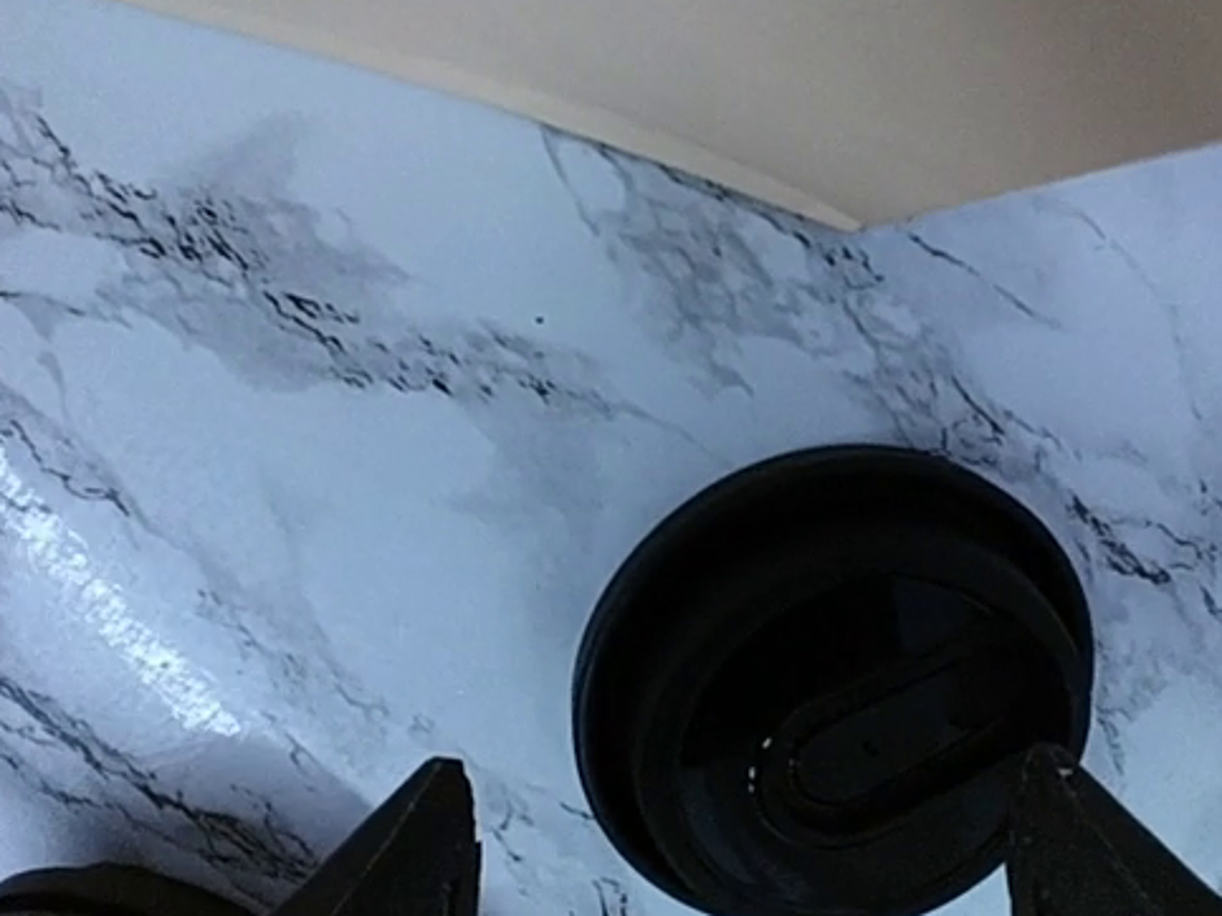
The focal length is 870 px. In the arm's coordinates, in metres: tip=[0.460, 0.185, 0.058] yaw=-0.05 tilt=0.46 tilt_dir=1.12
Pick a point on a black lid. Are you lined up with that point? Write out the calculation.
Black lid: at (826, 664)
Spot straight below the gripper: (705, 703)
Error right in the picture ≈ 0.019 m
Error up in the picture ≈ 0.005 m
Picture right, in the arm's axes = (cos(yaw), sin(yaw)) = (cos(-0.05), sin(-0.05)) = (0.999, -0.050)
Picture up, in the arm's axes = (-sin(yaw), cos(yaw)) = (0.050, 0.999)
Move = error right × picture right + error up × picture up = 0.019 × (0.999, -0.050) + 0.005 × (0.050, 0.999) = (0.019, 0.004) m
New position = tip + move = (0.460, 0.185) + (0.019, 0.004) = (0.479, 0.189) m
Distance to move = √(0.019² + 0.004²) = 0.019 m
Lined up (within 0.02 m)? 0.019 < 0.02, so yes
